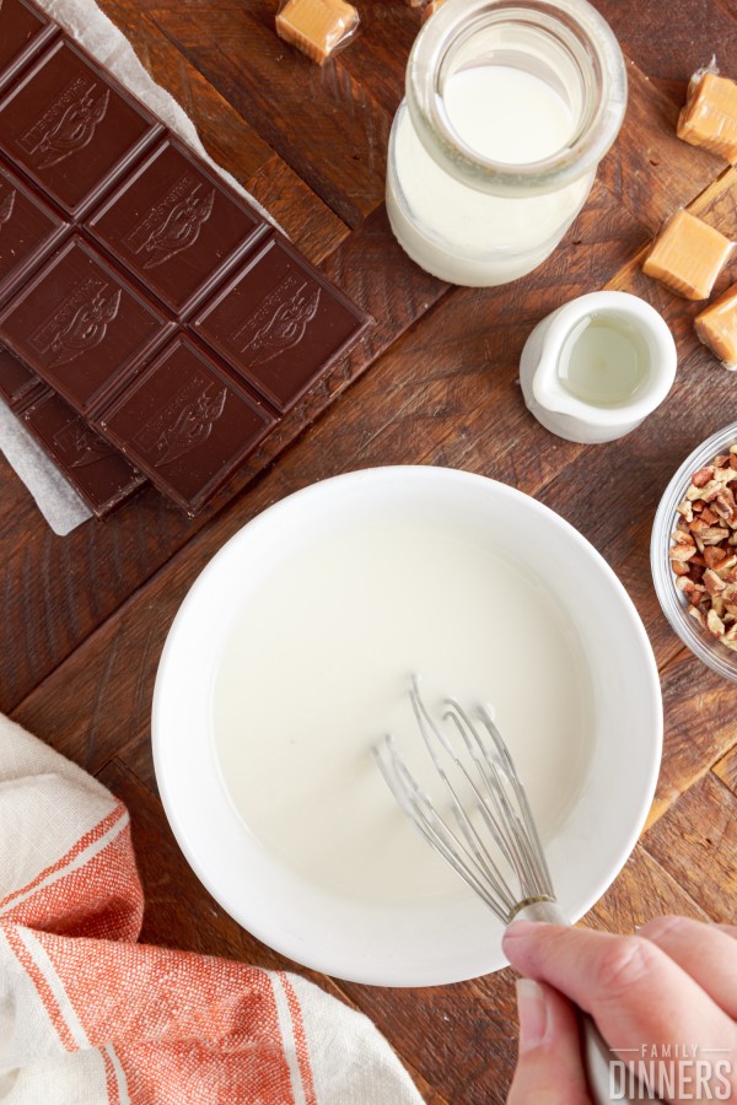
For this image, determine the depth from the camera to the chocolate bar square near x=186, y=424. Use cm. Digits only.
42.6
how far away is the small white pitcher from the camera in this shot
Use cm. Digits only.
42.7
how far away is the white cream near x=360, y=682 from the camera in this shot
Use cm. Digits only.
40.7
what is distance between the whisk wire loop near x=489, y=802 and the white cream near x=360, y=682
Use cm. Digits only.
5.0
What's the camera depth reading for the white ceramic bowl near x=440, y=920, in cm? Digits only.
40.2
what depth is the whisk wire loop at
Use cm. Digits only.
41.2
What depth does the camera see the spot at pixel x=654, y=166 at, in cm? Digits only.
44.5
